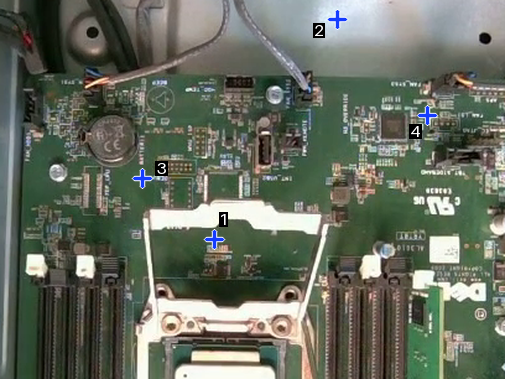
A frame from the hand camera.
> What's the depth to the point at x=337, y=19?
24.3 cm
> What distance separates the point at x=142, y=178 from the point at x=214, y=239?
4.1 cm
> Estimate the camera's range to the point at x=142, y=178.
21.2 cm
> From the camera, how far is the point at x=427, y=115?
22.6 cm
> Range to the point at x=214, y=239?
21.1 cm
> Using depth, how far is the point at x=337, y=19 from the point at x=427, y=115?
6.3 cm
